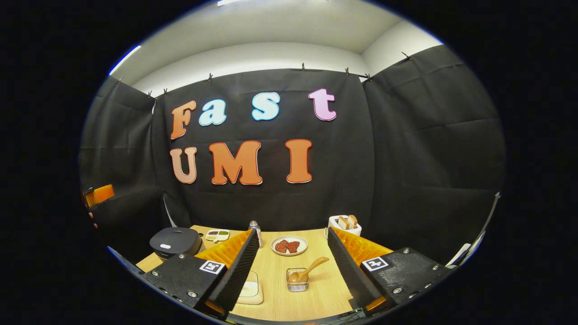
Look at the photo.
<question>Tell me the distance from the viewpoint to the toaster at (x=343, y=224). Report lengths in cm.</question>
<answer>55.7cm.</answer>
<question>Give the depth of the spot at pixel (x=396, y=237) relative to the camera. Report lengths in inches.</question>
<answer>24.2in.</answer>
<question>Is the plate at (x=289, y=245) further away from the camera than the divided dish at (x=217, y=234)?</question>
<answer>No.</answer>
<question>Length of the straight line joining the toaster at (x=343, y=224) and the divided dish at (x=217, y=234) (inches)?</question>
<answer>29.4in.</answer>
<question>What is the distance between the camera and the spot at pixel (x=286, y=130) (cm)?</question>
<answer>84.5cm.</answer>
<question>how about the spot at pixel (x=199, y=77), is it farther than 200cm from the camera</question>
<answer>No.</answer>
